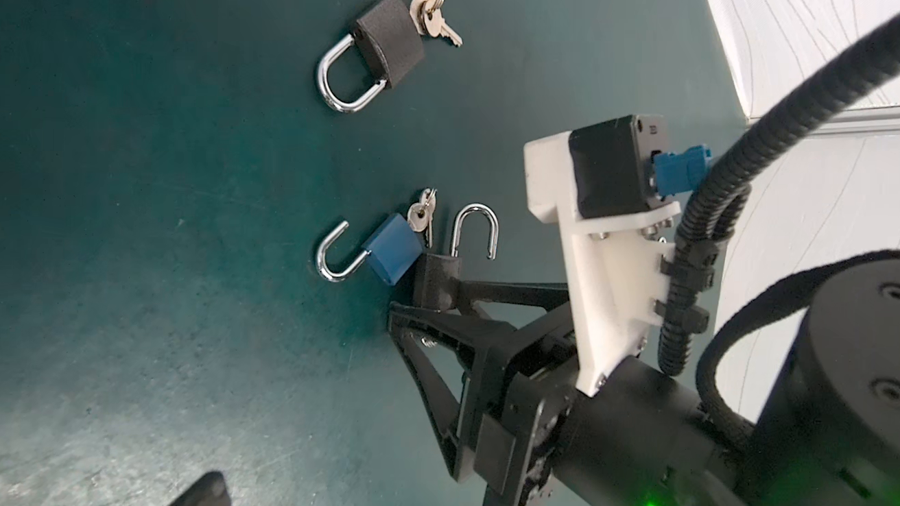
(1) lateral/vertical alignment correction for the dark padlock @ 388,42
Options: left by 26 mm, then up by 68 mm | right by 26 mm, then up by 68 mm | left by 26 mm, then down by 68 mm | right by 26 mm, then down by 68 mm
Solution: left by 26 mm, then up by 68 mm
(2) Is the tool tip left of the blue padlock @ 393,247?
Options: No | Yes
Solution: No
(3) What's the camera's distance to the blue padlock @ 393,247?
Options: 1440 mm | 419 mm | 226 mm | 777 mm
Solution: 226 mm
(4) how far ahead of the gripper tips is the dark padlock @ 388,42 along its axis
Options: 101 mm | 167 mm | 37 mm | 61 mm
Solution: 167 mm
